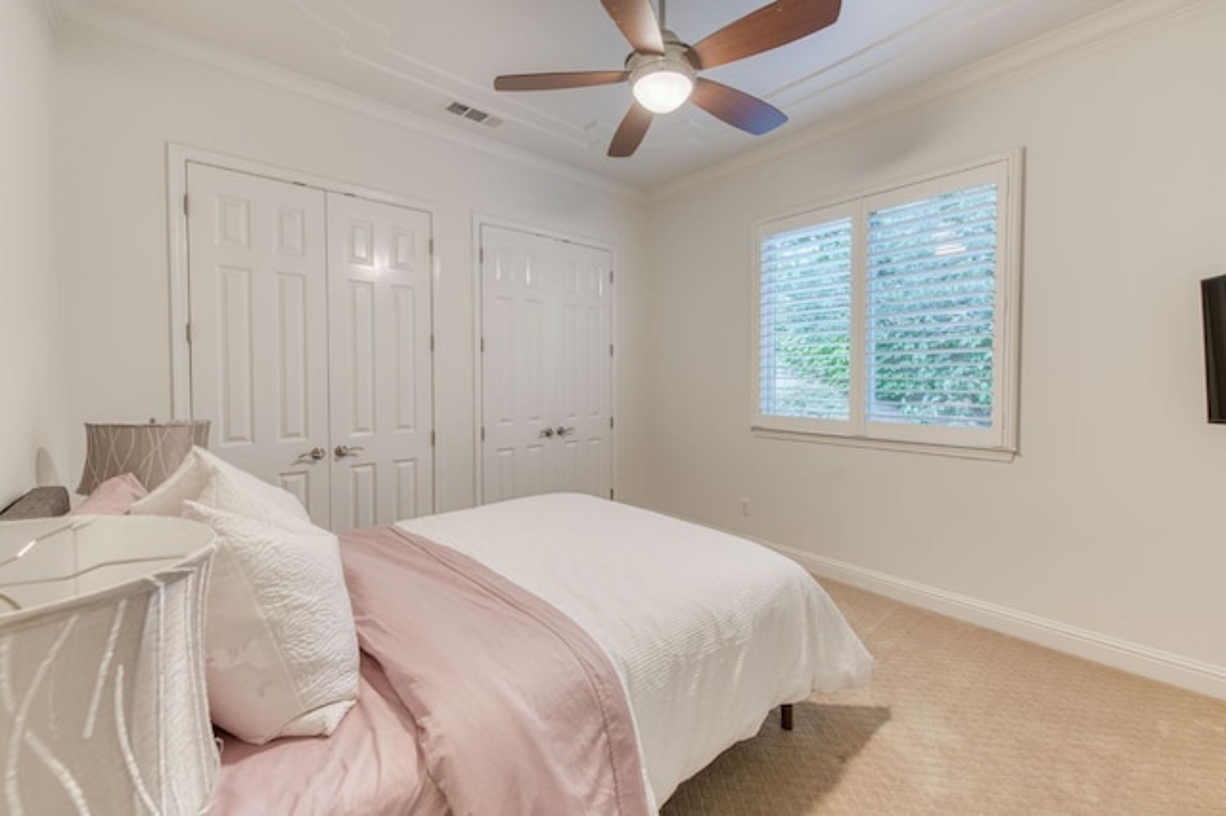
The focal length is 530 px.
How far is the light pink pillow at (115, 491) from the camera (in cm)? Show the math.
Edges: (80, 515), (130, 473)
Actual size: about 17.6 cm
Apparent size = sqrt((130 - 80)^2 + (515 - 473)^2) = 65 px
Depth = focal length * actual size / apparent size = 530 * 17.6 / 65 = 143.5 cm
